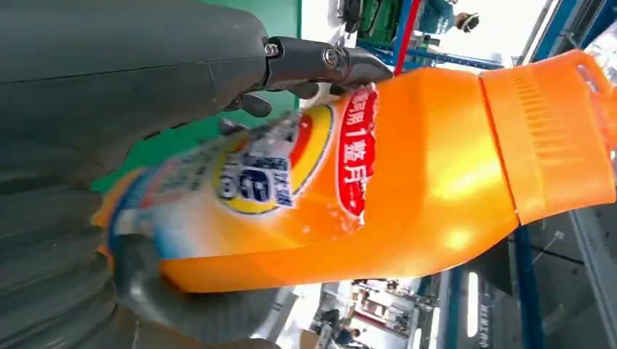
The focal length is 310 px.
Estimate depth: pixel 393,60.
~2.45 metres

